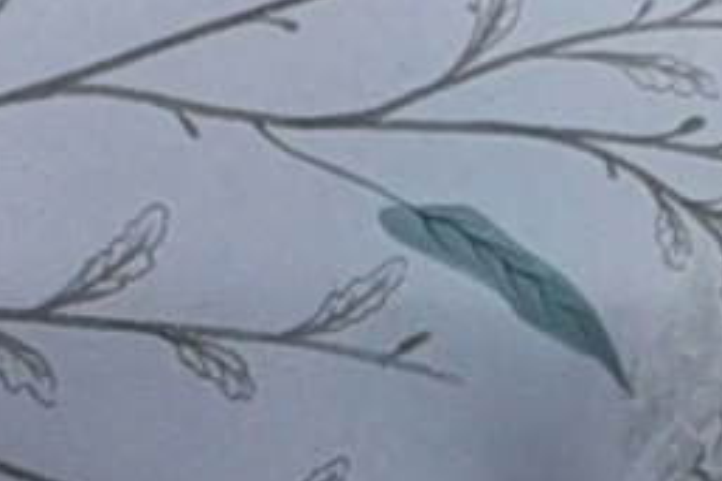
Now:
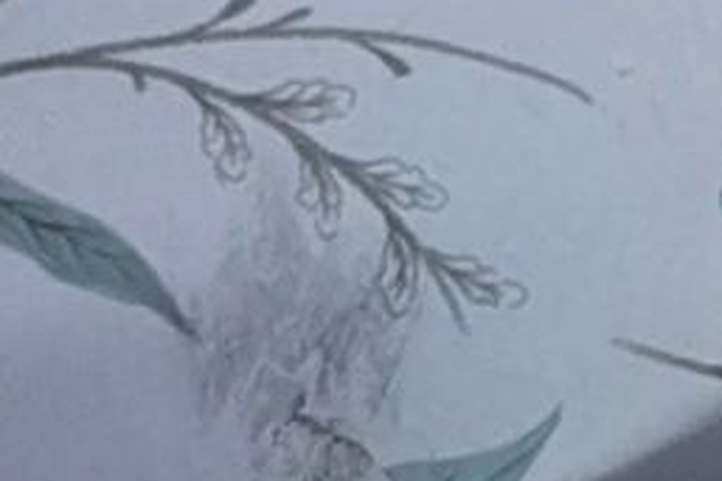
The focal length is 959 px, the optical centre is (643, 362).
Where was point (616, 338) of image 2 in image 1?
out of view
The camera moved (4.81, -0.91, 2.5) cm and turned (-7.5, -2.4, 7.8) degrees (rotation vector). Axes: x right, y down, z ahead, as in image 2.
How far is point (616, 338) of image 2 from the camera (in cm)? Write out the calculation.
Same point in image 1: out of view, so can't triangulate
Depth: about 10.9 cm
